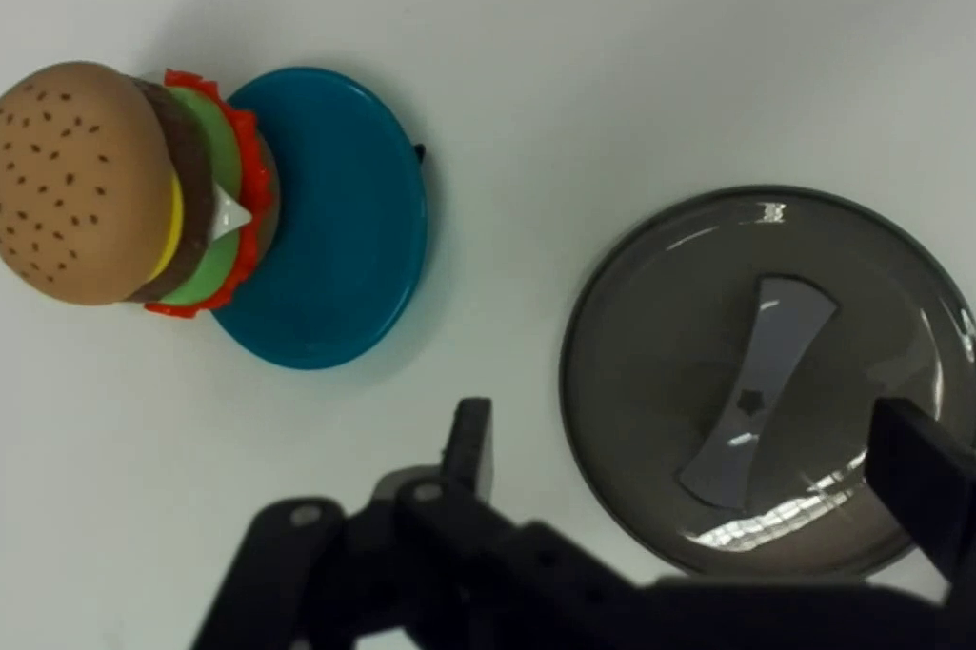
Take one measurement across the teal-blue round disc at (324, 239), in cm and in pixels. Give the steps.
True span ≈ 9.8 cm
Edges: (314, 369), (337, 72)
Span in the image = √((337 − 314)² + (369 − 72)²) = 298 px
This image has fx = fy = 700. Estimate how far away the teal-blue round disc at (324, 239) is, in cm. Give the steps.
Depth = focal length × true span / span in the image = 700 × 9.8 / 298 = 23.0 cm
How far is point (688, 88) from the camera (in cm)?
20.0
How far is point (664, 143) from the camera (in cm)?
20.4
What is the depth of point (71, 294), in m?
0.195
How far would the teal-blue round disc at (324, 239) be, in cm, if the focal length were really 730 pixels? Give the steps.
Depth = focal length × true span / span in the image = 730 × 9.8 / 298 = 24.0 cm
